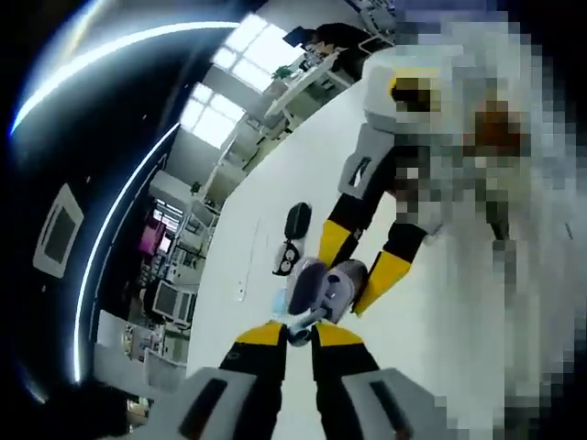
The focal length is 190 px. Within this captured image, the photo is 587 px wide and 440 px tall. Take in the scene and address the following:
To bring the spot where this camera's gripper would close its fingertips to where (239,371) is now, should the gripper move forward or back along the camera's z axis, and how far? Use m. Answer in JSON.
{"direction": "back", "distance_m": 0.064}

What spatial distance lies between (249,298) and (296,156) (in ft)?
1.827

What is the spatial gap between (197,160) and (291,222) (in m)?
6.520

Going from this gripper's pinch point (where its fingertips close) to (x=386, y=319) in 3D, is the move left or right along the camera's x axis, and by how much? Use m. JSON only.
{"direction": "right", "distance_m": 0.134}

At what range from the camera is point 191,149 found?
204.37 inches

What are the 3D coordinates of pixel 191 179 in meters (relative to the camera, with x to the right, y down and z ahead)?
(-3.934, -1.971, 6.157)

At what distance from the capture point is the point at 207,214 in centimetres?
269.0

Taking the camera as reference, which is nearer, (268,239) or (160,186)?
(268,239)

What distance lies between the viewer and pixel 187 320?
83.38 inches

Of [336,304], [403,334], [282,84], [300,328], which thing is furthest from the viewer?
[282,84]

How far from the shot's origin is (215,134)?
15.884 ft

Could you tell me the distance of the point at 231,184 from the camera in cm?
408.0

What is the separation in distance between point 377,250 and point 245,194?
0.892 metres

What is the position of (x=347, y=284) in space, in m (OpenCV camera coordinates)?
(0.036, 0.039, 0.137)

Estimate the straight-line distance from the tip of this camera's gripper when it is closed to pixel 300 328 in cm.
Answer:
1.7

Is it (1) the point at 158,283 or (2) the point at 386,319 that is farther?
(1) the point at 158,283

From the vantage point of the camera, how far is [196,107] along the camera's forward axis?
13.345 feet

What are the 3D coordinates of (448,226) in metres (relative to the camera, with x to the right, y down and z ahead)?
(0.222, -0.009, 0.223)

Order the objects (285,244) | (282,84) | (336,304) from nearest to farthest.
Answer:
(336,304)
(285,244)
(282,84)

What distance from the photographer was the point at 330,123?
0.641m

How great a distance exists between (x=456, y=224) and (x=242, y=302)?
0.609 m

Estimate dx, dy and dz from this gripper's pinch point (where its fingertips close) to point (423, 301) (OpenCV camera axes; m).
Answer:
(0.175, 0.044, 0.090)

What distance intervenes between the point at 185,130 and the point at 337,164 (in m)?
6.200

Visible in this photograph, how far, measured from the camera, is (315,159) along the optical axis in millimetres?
604

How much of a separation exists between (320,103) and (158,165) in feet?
18.036

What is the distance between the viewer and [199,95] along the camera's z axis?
12.408 ft

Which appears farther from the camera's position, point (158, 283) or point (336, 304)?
point (158, 283)
